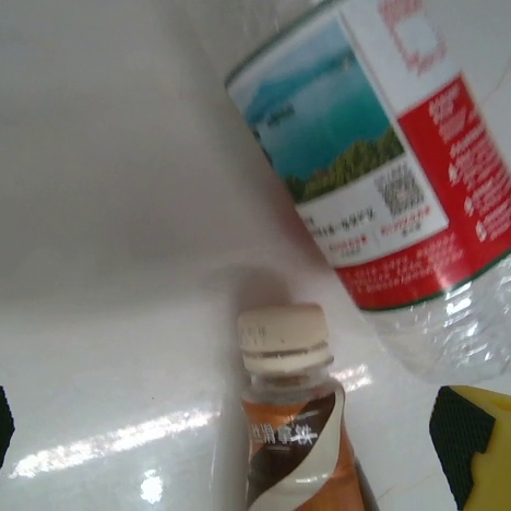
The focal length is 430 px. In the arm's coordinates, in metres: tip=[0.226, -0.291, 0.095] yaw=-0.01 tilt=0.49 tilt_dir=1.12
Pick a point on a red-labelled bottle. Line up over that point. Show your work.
Red-labelled bottle: pixel (385, 163)
Spot straight below the gripper: (175, 337)
Error right in the image: about 0.054 m
Error up in the image: about 0.058 m
Image right, in the arm's axes = (cos(yaw), sin(yaw)) = (cos(-0.01), sin(-0.01)) = (1.000, -0.010)
Image up, in the arm's axes = (-sin(yaw), cos(yaw)) = (0.010, 1.000)
Move = error right * image right + error up * image up = 0.054 * (1.000, -0.010) + 0.058 * (0.010, 1.000) = (0.055, 0.057) m
Target = tip + move = (0.226, -0.291) + (0.055, 0.057) = (0.281, -0.234) m
Length of the move = sqrt(0.055^2 + 0.057^2) = 0.079 m
Lined up already (within 0.02 m)? 0.079 >= 0.02, so no
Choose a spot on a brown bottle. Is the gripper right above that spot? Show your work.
Brown bottle: pixel (293, 425)
Spot straight below the gripper: (175, 337)
Error right in the image: about 0.034 m
Error up in the image: about -0.024 m
Image right, in the arm's axes = (cos(yaw), sin(yaw)) = (cos(-0.01), sin(-0.01)) = (1.000, -0.010)
Image up, in the arm's axes = (-sin(yaw), cos(yaw)) = (0.010, 1.000)
Move = error right * image right + error up * image up = 0.034 * (1.000, -0.010) + (-0.024) * (0.010, 1.000) = (0.034, -0.024) m
Target = tip + move = (0.226, -0.291) + (0.034, -0.024) = (0.260, -0.315) m
Length of the move = sqrt(0.034^2 + (-0.024)^2) = 0.042 m
Lined up (within 0.02 m)? 0.042 >= 0.02, so no
